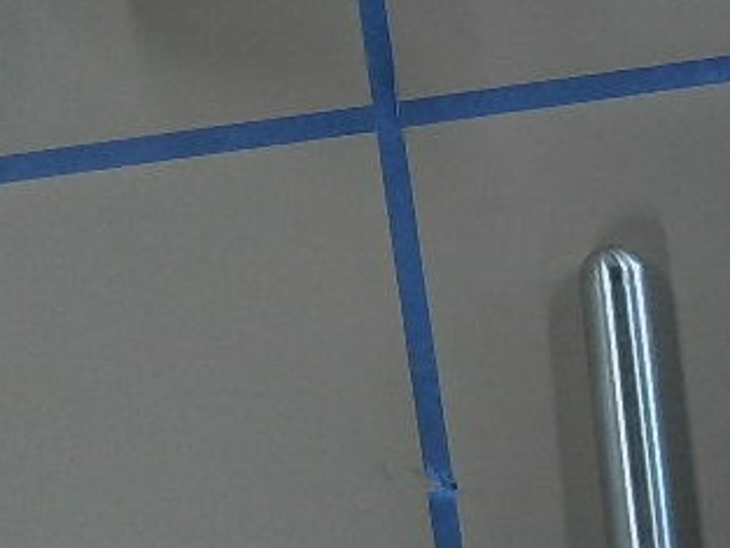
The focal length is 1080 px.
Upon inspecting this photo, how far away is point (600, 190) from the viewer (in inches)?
15.39

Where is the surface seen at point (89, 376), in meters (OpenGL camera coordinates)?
(-0.098, -0.036, -0.406)

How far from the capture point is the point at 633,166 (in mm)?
390

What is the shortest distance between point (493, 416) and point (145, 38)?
18.7cm

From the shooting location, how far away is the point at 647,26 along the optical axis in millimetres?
387

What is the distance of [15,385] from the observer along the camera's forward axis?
1.337 ft

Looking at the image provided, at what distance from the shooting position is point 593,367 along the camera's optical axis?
38.8 cm

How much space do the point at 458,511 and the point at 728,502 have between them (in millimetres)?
99

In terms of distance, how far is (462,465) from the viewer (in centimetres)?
39.8

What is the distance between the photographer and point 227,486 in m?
0.404

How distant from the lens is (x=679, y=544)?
39.1cm

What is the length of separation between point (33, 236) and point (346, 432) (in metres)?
0.133

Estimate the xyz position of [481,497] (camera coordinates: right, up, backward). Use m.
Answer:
(0.043, -0.081, -0.399)

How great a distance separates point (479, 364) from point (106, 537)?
0.480 feet

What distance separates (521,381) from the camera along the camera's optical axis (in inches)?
15.58

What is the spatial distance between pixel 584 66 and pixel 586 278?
3.08 inches

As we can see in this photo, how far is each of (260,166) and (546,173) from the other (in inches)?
4.12

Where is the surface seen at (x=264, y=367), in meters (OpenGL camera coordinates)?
(-0.036, -0.033, -0.402)
